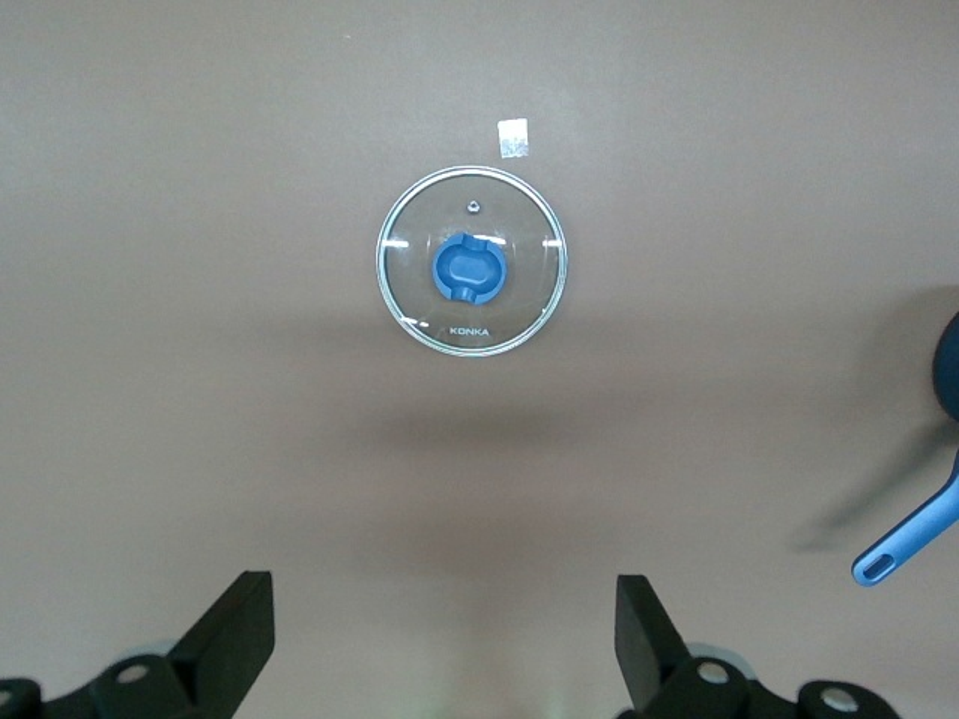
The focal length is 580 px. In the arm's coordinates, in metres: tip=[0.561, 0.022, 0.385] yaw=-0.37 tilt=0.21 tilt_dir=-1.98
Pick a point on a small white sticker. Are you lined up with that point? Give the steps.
Small white sticker: at (514, 138)
Where the gripper would land: (476, 311)
Offset right in the picture ≈ 0.036 m
Offset up in the picture ≈ 0.150 m
Picture right, in the arm's axes = (cos(yaw), sin(yaw)) = (cos(-0.37), sin(-0.37)) = (0.932, -0.362)
Picture up, in the arm's axes = (-sin(yaw), cos(yaw)) = (0.362, 0.932)
Move = offset right × picture right + offset up × picture up = 0.036 × (0.932, -0.362) + 0.150 × (0.362, 0.932) = (0.088, 0.127) m
Goal = tip + move = (0.561, 0.022) + (0.088, 0.127) = (0.649, 0.149) m
Length of the move = √(0.088² + 0.127²) = 0.155 m
Lined up (within 0.02 m)? 0.155 ≥ 0.02, so no
